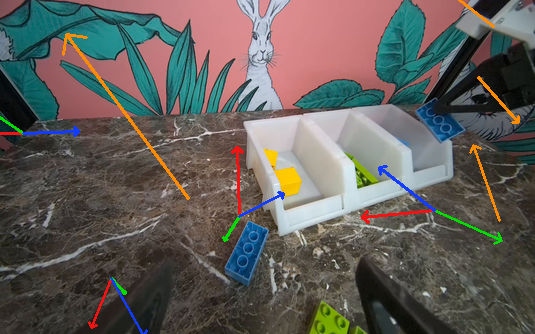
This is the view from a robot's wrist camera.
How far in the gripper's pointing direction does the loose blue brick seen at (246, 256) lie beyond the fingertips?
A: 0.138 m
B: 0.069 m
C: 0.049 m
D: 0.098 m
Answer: D
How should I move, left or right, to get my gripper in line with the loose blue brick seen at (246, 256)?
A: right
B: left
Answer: B
